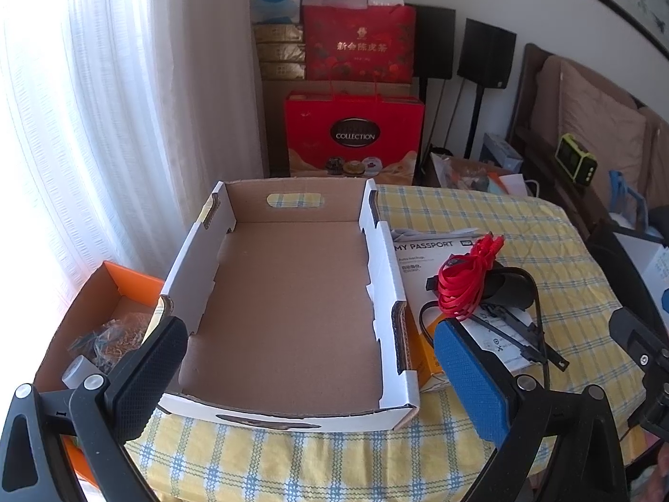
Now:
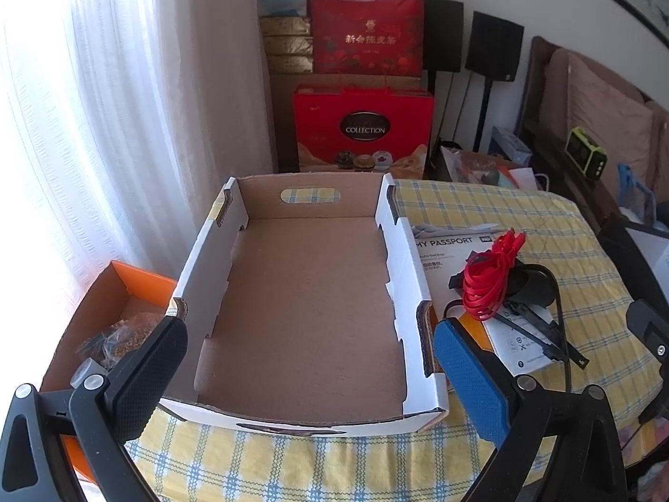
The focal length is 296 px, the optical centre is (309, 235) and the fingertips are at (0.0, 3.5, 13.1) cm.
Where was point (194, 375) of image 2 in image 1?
[180, 370]
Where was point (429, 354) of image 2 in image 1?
[402, 353]
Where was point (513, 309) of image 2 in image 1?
[490, 311]
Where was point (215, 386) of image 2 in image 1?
[199, 380]
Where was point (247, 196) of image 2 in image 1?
[234, 200]
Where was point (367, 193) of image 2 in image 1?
[351, 198]
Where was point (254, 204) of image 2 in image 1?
[241, 208]
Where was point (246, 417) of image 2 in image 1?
[225, 408]
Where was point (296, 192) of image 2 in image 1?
[282, 196]
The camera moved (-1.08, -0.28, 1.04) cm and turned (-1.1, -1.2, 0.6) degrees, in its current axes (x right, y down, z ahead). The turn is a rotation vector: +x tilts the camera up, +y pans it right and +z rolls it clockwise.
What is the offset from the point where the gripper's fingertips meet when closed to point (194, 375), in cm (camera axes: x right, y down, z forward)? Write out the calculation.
In image 1: (180, 370)
Lens distortion: too large to triangulate
Depth by eye ≈ 20.3 cm
Right of the camera ≈ -9.1 cm
Down from the camera ≈ 11.1 cm
From the fingertips = (right, down, depth) - fingertips = (-9.1, 11.1, 20.3) - (0.0, 3.5, 13.1) = (-9.1, 7.6, 7.2) cm
Would closing now pinch that exact spot? no
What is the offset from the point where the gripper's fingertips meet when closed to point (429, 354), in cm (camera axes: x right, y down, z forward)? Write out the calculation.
In image 1: (402, 353)
Lens distortion: too large to triangulate
Depth by eye ≈ 16.6 cm
Right of the camera ≈ 7.6 cm
Down from the camera ≈ 7.6 cm
From the fingertips = (right, down, depth) - fingertips = (7.6, 7.6, 16.6) - (0.0, 3.5, 13.1) = (7.6, 4.1, 3.5) cm
Would closing now pinch that exact spot? no
